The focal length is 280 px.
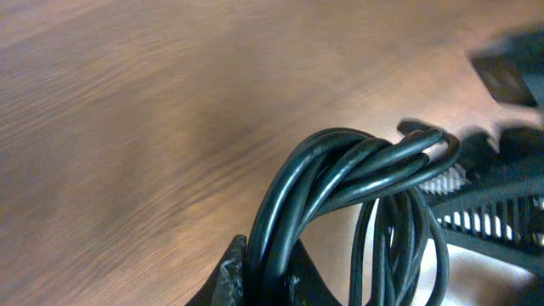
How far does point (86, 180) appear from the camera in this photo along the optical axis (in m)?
0.292

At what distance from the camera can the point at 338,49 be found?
374 millimetres

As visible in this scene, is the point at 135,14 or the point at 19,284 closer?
the point at 19,284

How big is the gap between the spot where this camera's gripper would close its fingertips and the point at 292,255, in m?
0.019

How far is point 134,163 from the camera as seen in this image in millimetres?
303

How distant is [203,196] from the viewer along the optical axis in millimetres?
307

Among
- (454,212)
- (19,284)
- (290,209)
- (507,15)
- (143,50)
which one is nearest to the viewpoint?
(290,209)

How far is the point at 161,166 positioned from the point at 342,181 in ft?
0.848

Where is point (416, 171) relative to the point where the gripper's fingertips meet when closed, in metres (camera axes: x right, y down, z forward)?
(0.056, -0.027, 0.010)

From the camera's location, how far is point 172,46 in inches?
13.30

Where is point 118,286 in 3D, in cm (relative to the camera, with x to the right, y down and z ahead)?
(-15.6, 13.5, 27.7)

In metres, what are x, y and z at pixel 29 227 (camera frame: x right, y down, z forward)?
(-0.245, 0.074, 0.275)

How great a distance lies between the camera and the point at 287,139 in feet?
1.103

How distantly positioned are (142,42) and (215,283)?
34.8 cm

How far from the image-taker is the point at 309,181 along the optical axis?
8.7cm

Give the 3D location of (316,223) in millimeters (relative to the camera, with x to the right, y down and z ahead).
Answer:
(51, 81, 321)

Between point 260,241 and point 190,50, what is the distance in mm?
317

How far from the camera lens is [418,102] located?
14.85 inches

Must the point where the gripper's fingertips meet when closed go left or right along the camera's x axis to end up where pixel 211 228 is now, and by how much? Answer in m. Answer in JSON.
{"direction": "left", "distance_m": 0.066}

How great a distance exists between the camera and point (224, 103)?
0.333 meters

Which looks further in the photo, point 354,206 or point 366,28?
point 366,28

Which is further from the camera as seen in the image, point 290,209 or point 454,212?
point 454,212

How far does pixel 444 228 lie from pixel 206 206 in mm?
228

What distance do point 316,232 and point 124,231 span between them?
8.22 inches

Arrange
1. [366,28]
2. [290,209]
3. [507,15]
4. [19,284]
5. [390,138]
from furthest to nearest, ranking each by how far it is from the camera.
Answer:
[507,15], [366,28], [390,138], [19,284], [290,209]

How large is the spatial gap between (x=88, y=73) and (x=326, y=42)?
29.7 centimetres

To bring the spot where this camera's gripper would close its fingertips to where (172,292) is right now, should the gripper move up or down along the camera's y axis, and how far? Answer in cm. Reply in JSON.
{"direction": "down", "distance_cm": 11.0}
